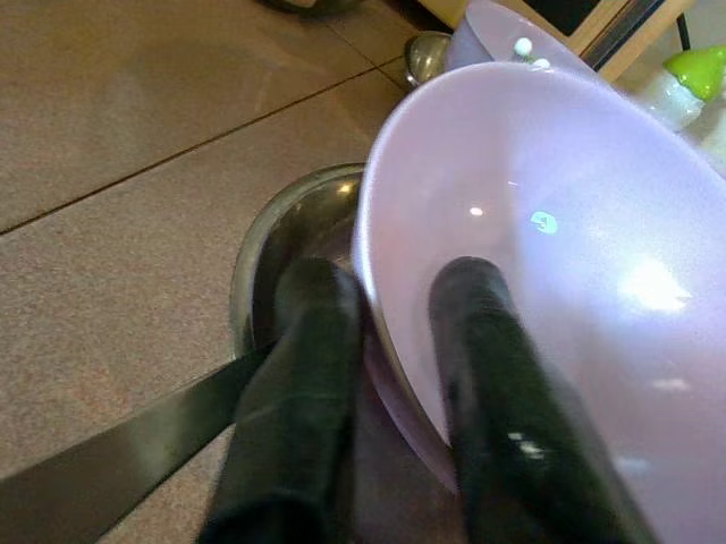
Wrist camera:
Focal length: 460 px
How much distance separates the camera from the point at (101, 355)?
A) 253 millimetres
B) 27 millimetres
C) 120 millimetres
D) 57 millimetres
C
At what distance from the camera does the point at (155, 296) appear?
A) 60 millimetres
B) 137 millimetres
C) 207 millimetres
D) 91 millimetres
B
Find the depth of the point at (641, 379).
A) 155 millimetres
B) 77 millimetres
A
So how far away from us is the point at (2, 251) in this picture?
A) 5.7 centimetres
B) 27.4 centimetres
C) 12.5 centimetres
C
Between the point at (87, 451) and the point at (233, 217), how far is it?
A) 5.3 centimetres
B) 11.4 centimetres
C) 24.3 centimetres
B
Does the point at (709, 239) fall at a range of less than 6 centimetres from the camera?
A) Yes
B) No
B
